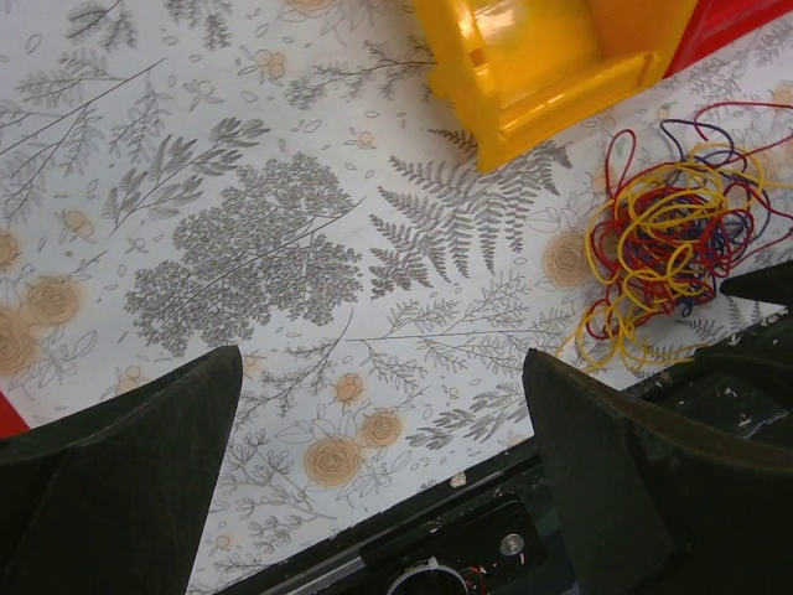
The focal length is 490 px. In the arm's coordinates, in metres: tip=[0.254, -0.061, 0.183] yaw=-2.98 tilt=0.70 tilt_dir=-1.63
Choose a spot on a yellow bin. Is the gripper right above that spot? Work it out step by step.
Yellow bin: pixel (527, 67)
Where the gripper would land: (340, 279)
Offset right in the picture ≈ 0.115 m
Offset up in the picture ≈ 0.129 m
Picture right, in the arm's axes = (cos(yaw), sin(yaw)) = (cos(-2.98), sin(-2.98)) = (-0.987, -0.161)
Picture up, in the arm's axes = (-sin(yaw), cos(yaw)) = (0.161, -0.987)
Move = offset right · picture right + offset up · picture up = 0.115 · (-0.987, -0.161) + 0.129 · (0.161, -0.987) = (-0.093, -0.146) m
Target = tip + move = (0.254, -0.061) + (-0.093, -0.146) = (0.161, -0.207) m
Length of the move = √((-0.093)² + (-0.146)²) = 0.173 m
Lined up (within 0.02 m)? 0.173 ≥ 0.02, so no
